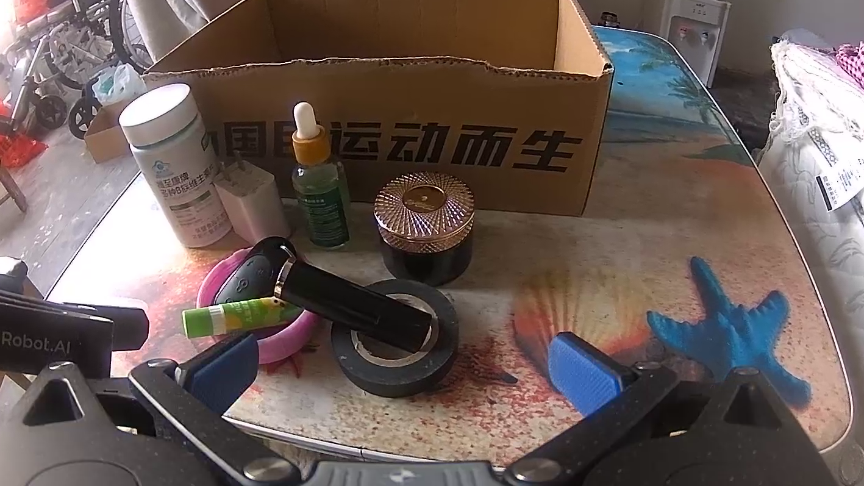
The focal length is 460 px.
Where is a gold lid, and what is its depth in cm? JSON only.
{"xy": [424, 229], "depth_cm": 25.1}
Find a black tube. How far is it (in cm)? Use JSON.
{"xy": [353, 308], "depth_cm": 23.2}
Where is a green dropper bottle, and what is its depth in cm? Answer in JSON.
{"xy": [320, 186], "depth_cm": 27.3}
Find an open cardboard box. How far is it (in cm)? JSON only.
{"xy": [396, 150], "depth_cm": 29.7}
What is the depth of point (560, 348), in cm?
12.6
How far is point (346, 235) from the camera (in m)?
0.304
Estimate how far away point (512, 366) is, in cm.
23.6
